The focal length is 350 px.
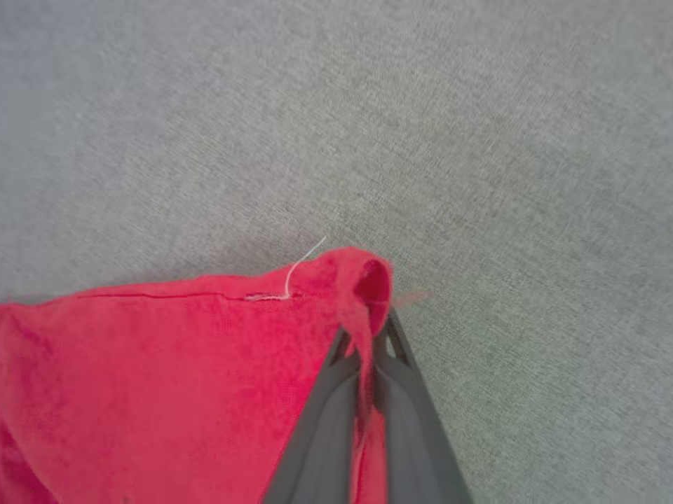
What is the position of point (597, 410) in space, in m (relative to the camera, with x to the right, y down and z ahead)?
(0.109, 0.067, 0.134)

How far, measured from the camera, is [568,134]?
0.14 meters

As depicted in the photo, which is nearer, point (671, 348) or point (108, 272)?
point (671, 348)

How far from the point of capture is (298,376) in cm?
14.8

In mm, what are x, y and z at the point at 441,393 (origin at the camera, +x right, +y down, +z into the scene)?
(45, 61, 146)

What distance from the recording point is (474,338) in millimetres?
143

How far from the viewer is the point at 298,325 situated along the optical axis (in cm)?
14.7

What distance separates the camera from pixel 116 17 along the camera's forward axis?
18.2 cm

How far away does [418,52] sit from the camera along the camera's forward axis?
150 millimetres

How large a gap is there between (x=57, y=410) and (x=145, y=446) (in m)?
0.05

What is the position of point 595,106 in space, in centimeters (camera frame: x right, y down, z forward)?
(11.0, -6.2, 13.6)

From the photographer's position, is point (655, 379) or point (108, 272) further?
point (108, 272)

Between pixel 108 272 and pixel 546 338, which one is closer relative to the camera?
pixel 546 338

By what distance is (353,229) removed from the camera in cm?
15.3

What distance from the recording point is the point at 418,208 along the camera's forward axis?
0.483 ft

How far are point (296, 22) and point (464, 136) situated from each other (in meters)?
0.10

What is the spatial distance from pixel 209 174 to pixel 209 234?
0.03 metres

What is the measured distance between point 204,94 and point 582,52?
0.17 metres

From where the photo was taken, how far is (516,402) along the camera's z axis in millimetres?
141

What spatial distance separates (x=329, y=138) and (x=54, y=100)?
0.15m

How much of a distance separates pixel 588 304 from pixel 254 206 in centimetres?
15.1
